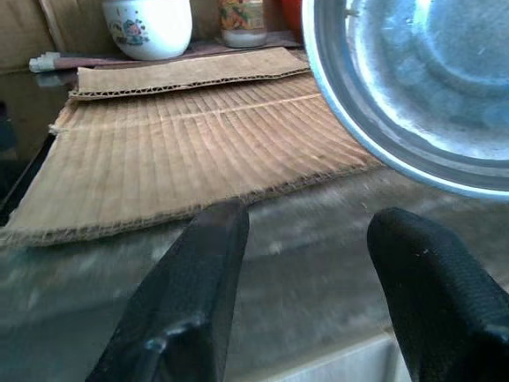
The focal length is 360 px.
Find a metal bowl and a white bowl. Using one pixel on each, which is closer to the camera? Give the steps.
Metal bowl: pixel (437, 67), depth ~ 15.7 cm
White bowl: pixel (150, 26), depth ~ 46.9 cm
Depths: 15.7 < 46.9
Closer to the camera: metal bowl
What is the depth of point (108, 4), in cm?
46.2
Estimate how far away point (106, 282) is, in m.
0.14
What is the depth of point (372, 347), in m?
0.21
